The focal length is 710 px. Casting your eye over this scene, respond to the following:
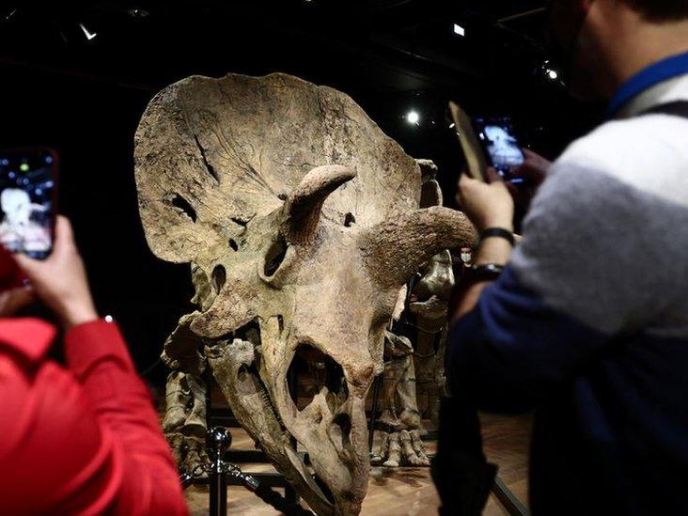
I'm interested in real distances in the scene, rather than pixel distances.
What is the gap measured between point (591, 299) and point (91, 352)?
27.4 inches

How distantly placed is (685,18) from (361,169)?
3148mm

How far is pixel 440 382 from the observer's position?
6.82m

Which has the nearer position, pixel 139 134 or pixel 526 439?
pixel 139 134

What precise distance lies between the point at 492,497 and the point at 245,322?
2.17 meters

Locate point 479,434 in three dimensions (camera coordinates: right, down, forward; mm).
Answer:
(263, 343, 1395)

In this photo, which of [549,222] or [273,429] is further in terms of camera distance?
[273,429]

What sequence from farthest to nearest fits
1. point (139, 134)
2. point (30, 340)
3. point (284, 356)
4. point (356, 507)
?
point (139, 134) > point (284, 356) > point (356, 507) > point (30, 340)

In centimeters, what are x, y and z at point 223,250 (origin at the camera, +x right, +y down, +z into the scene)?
(-62, -4, 363)

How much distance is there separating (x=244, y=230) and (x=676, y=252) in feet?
9.37

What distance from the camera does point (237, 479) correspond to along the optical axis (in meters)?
3.12

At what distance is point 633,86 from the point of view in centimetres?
112

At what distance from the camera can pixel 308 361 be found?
334 centimetres

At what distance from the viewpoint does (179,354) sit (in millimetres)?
4005

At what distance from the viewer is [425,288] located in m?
5.51

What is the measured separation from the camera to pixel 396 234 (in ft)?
9.98

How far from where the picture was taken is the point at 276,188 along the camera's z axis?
13.1 feet

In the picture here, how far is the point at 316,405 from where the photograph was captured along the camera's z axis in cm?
263

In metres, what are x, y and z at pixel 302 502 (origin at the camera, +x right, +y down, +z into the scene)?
(-0.26, 1.52, 4.41)

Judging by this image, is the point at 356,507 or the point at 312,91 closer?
the point at 356,507

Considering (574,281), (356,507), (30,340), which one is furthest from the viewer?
(356,507)

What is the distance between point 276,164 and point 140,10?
1826 millimetres

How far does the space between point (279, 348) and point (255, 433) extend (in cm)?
35
